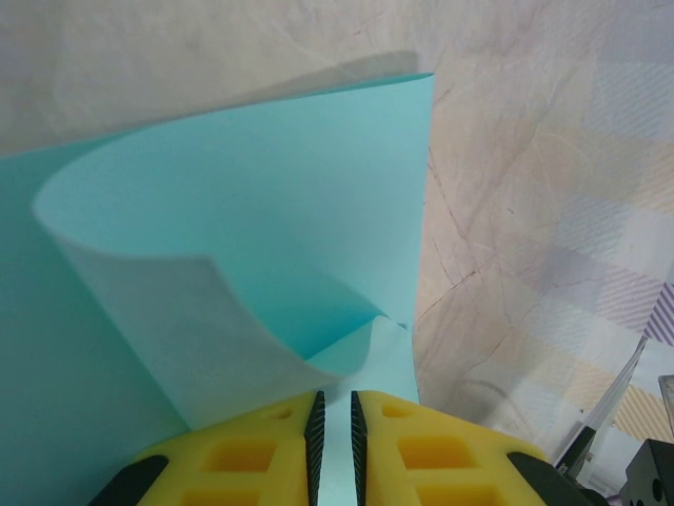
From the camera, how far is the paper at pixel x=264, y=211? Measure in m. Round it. 0.07 m
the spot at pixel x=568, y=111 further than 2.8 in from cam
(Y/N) Y
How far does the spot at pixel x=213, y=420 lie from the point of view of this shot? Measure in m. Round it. 0.07 m
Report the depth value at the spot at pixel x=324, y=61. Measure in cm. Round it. 6 cm
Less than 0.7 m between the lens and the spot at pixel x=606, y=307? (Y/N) Y
